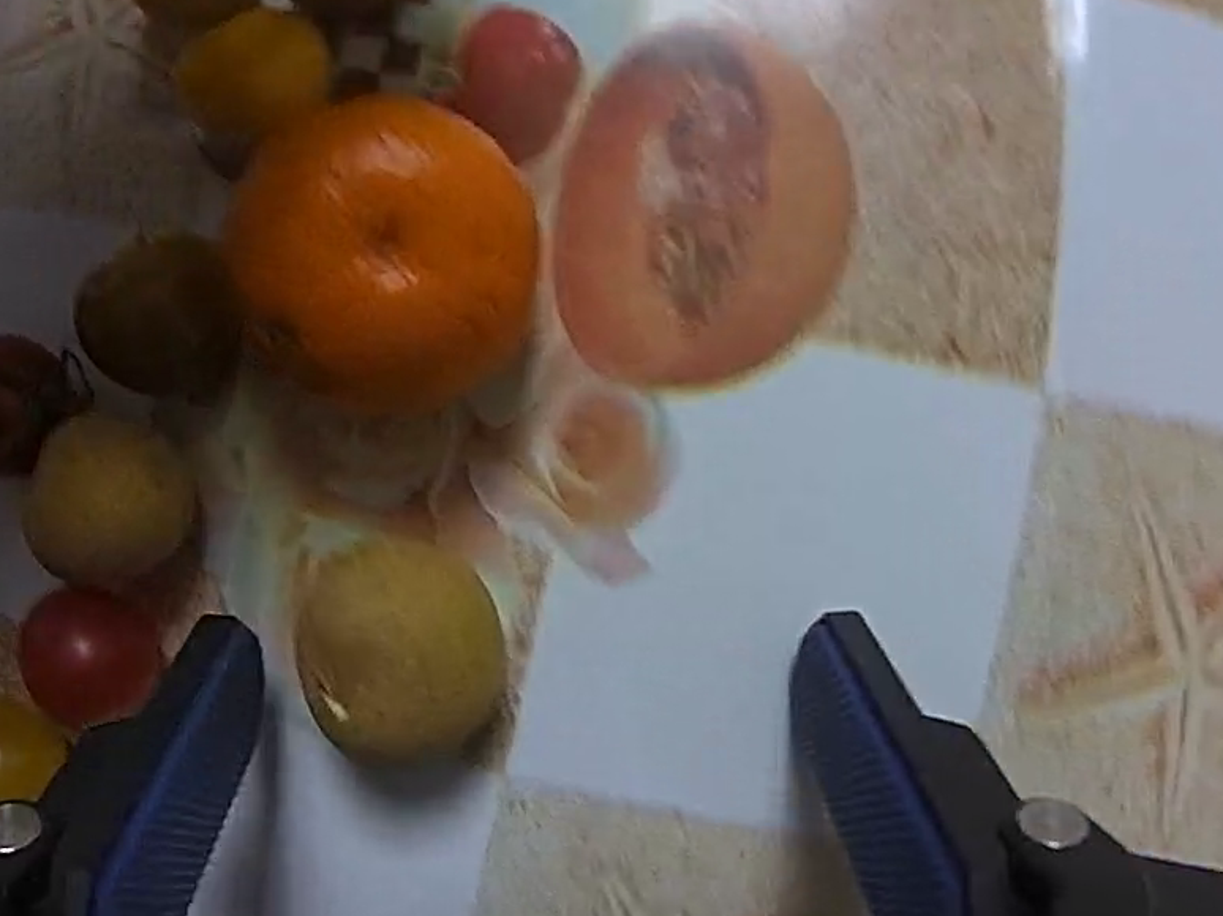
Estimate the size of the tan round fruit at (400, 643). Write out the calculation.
Physical size ~ 2.9 cm
Endpoints: (400, 533), (400, 765)
Size in the image = 765 - 533 = 232 px
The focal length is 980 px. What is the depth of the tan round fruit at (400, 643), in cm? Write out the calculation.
Depth = focal length * physical size / size in the image = 980 * 2.9 / 232 = 12.2 cm
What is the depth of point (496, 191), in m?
0.110
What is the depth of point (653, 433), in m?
0.129
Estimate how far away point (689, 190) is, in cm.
13.2
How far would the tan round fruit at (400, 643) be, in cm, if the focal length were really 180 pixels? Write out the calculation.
Depth = focal length * physical size / size in the image = 180 * 2.9 / 232 = 2.2 cm
